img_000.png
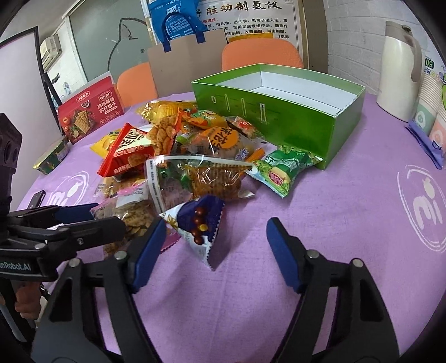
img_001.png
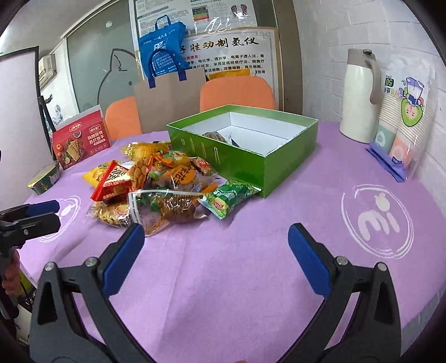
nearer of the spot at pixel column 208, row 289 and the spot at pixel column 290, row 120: the spot at pixel column 208, row 289
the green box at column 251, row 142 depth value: 15.6in
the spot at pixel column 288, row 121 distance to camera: 14.1in
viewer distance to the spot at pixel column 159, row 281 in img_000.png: 4.7in
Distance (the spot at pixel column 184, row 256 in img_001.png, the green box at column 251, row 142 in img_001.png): 11.9in
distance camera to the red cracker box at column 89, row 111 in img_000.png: 16.7in
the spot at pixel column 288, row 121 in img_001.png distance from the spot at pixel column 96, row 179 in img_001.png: 17.2in
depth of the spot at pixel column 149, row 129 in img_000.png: 9.3in
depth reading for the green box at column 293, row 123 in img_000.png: 6.7in
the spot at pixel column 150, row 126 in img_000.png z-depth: 10.0in
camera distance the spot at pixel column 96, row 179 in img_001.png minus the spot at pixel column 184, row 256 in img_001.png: 4.4in
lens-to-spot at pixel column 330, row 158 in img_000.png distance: 6.5in
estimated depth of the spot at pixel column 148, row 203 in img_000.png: 5.9in
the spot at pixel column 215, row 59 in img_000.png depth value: 27.2in
